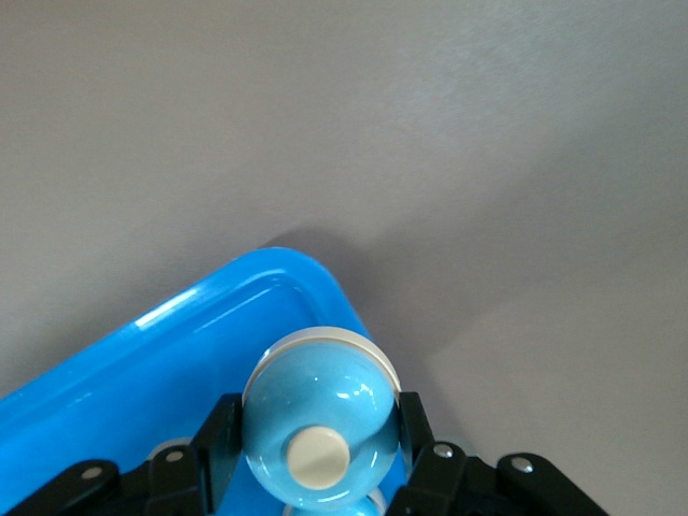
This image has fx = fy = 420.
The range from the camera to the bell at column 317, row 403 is 134 mm.
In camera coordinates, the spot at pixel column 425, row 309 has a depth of 243 mm.
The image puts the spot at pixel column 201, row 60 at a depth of 225 mm.
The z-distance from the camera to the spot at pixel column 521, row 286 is 241 mm.
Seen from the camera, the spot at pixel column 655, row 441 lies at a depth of 254 mm.
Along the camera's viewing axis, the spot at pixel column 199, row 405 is 251 mm out.
